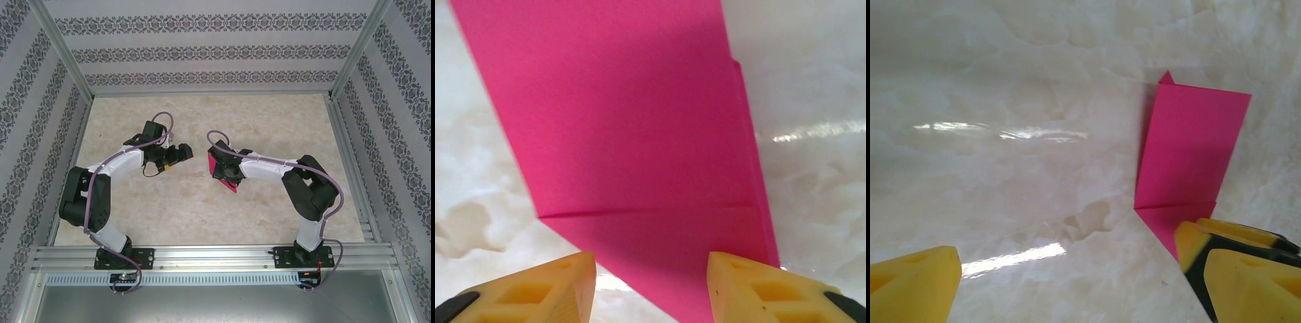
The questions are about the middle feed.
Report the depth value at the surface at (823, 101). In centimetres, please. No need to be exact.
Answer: 9 centimetres.
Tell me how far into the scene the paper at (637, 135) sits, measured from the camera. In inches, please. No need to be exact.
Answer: 4 inches.
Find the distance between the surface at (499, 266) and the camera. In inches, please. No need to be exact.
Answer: 5 inches.
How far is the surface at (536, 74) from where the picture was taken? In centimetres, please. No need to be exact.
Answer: 11 centimetres.
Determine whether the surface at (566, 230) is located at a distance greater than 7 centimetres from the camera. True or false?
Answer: True.
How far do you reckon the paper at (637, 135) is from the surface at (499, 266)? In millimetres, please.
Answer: 92 millimetres.
